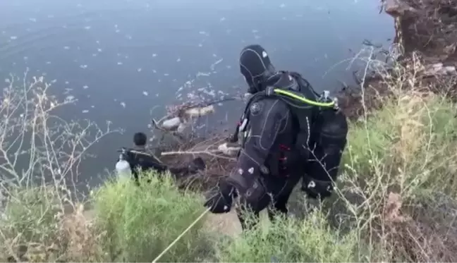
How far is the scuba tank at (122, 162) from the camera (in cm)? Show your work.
Endpoints: (122, 148), (127, 177)
Real size ≈ 27.2 cm
Apparent size = √((127 - 122)² + (177 - 148)²) = 29 px
Focal length ≈ 620 px
Distance = focal length · real size / apparent size = 620 · 27.2 / 29 = 581.5 cm
